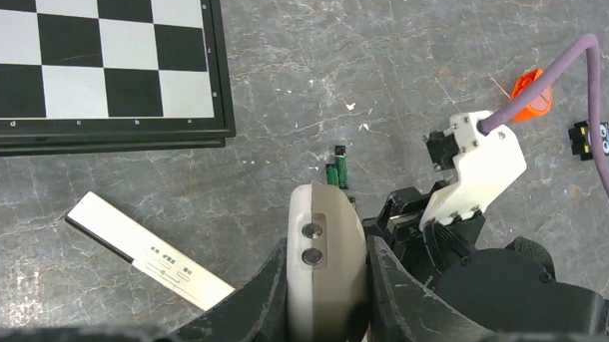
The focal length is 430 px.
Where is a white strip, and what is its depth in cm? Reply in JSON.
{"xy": [159, 261], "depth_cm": 30.0}
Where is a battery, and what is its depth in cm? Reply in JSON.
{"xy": [338, 148], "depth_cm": 40.7}
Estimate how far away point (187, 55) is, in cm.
32.0
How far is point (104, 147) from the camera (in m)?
0.313
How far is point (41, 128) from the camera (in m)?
0.271
